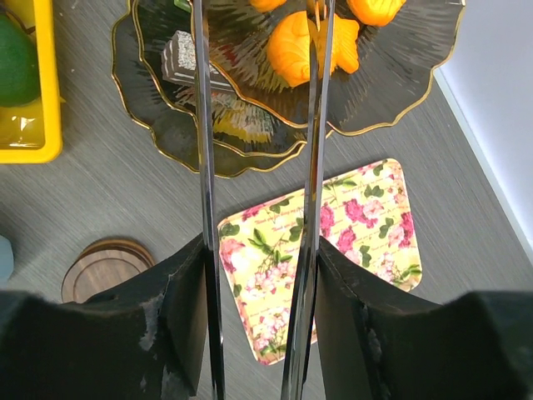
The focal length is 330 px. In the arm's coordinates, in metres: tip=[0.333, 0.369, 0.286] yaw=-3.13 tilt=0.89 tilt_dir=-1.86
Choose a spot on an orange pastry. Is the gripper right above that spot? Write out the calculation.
Orange pastry: pixel (371, 14)
Where the gripper would land: (190, 206)
Error right in the picture ≈ 0.065 m
Error up in the picture ≈ 0.118 m
Picture right, in the arm's axes = (cos(yaw), sin(yaw)) = (cos(-3.13), sin(-3.13)) = (-1.000, -0.012)
Picture up, in the arm's axes = (-sin(yaw), cos(yaw)) = (0.012, -1.000)
Move = error right × picture right + error up × picture up = 0.065 × (-1.000, -0.012) + 0.118 × (0.012, -1.000) = (-0.064, -0.119) m
Target = tip + move = (0.333, 0.369) + (-0.064, -0.119) = (0.269, 0.250) m
Distance to move = √((-0.064)² + (-0.119)²) = 0.135 m
Lined up (within 0.02 m)? 0.135 ≥ 0.02, so no
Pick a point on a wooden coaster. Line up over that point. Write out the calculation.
Wooden coaster: pixel (110, 262)
Where the gripper would land: (190, 206)
Error right in the picture ≈ -0.086 m
Error up in the picture ≈ -0.056 m
Picture right, in the arm's axes = (cos(yaw), sin(yaw)) = (cos(-3.13), sin(-3.13)) = (-1.000, -0.012)
Picture up, in the arm's axes = (-sin(yaw), cos(yaw)) = (0.012, -1.000)
Move = error right × picture right + error up × picture up = -0.086 × (-1.000, -0.012) + (-0.056) × (0.012, -1.000) = (0.085, 0.057) m
Target = tip + move = (0.333, 0.369) + (0.085, 0.057) = (0.418, 0.426) m
Distance to move = √(0.085² + 0.057²) = 0.102 m
Lined up already (within 0.02 m)? 0.102 ≥ 0.02, so no
